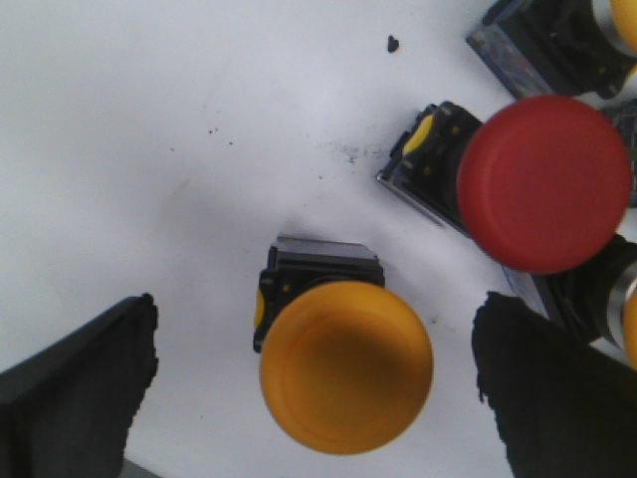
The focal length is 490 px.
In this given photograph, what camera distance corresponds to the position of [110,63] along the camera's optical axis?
0.534ft

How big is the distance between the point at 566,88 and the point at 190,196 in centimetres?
12.6

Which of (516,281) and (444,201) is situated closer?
(444,201)

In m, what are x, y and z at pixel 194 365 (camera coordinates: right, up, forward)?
(-0.046, -0.054, 0.179)

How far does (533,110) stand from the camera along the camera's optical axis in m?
0.103

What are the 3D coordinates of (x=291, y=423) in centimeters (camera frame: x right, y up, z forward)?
(-0.6, -4.4, 10.5)

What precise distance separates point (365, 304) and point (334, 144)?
0.083m

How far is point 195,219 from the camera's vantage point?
0.565 ft

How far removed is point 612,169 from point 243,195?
0.369 ft

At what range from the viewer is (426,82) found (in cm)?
17.5

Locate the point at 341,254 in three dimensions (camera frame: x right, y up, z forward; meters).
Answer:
(0.007, -0.012, 0.154)

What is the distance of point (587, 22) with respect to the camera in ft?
0.392

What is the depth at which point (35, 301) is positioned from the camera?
0.556 ft

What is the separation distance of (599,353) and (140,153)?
0.473 feet

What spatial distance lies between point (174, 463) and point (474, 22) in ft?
0.635

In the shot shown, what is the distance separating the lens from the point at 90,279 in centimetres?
17.1

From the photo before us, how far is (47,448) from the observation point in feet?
0.224

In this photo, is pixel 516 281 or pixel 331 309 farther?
pixel 516 281

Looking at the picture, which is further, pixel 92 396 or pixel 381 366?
pixel 381 366

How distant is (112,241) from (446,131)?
0.117 m

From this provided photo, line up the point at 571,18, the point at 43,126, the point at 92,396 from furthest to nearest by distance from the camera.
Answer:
the point at 43,126
the point at 571,18
the point at 92,396

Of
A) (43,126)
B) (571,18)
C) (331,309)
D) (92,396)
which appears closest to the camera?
(92,396)

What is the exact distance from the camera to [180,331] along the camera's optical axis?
0.579ft
